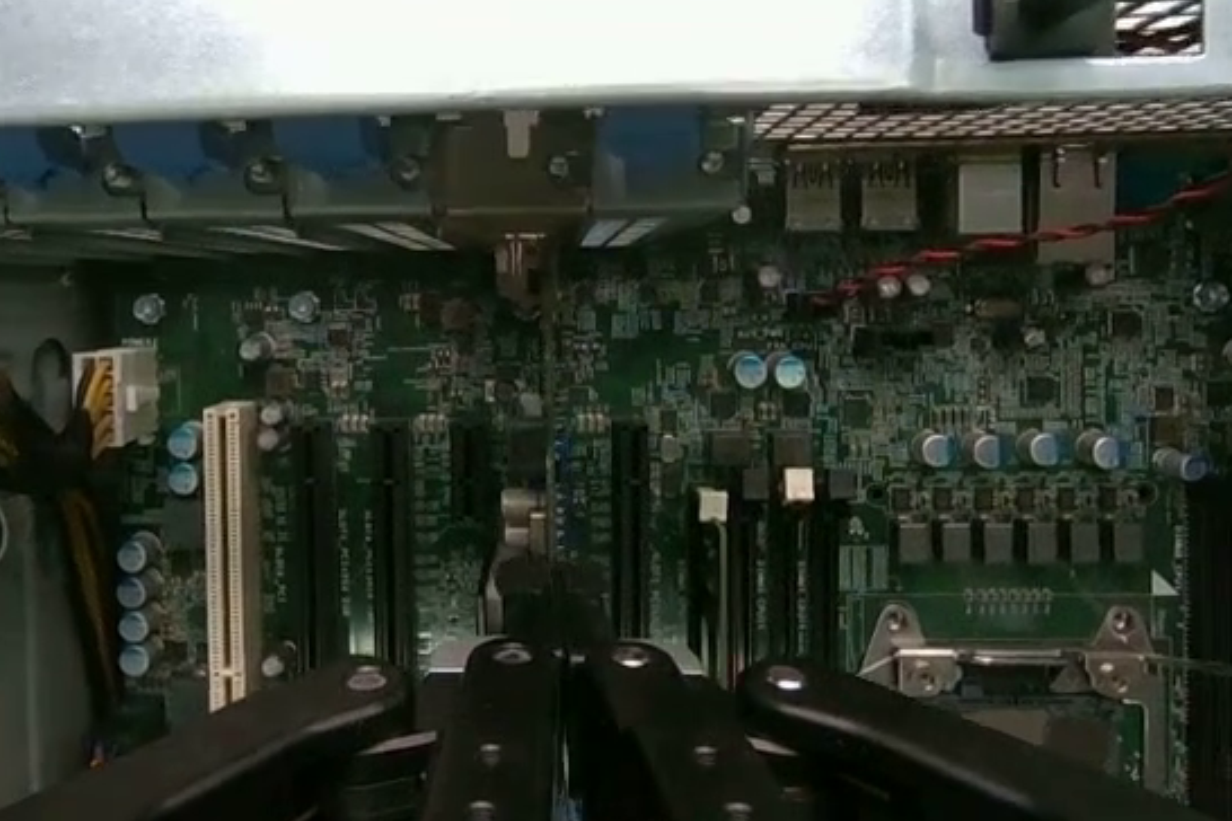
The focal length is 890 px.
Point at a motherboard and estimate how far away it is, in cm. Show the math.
Location: (912, 474)
Edges: (164, 425), (1188, 496)
Size in pixels = √((1188 - 164)² + (496 - 425)²) = 1026 px
True size ≈ 26.4 cm
Depth = focal length · true size / size in pixels = 890 · 26.4 / 1026 = 22.9 cm
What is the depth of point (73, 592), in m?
0.23
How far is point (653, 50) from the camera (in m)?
0.08
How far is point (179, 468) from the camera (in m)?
0.23
